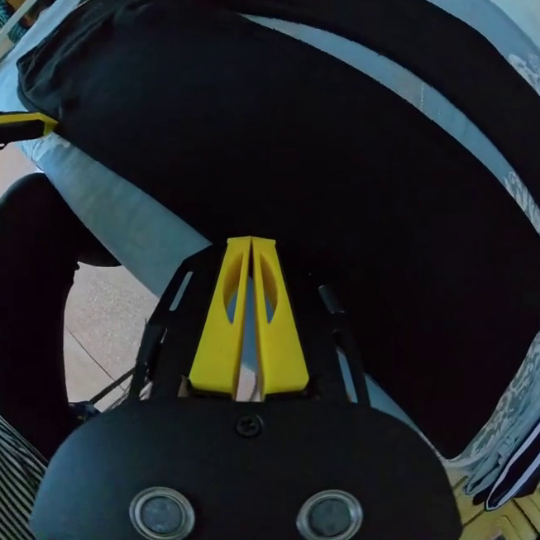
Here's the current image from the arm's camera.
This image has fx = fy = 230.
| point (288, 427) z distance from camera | 4.8 centimetres |
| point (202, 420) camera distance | 4.7 centimetres |
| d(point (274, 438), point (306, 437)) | 0.7 centimetres |
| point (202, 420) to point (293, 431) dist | 2.1 centimetres |
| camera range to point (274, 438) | 4.6 centimetres |
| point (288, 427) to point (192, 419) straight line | 2.2 centimetres |
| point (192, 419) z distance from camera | 4.7 centimetres |
